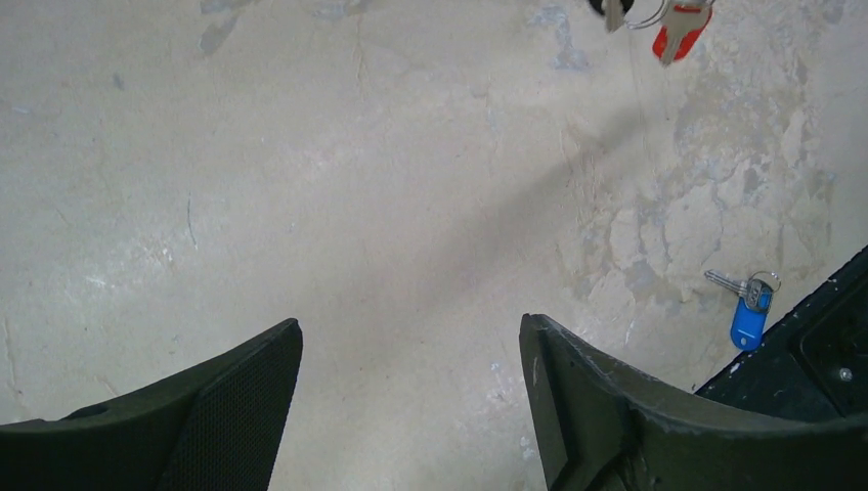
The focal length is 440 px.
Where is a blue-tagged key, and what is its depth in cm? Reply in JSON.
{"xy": [754, 292], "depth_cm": 31.7}
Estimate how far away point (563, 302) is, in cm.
29.4
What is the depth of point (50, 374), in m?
0.237
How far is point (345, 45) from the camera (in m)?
0.295
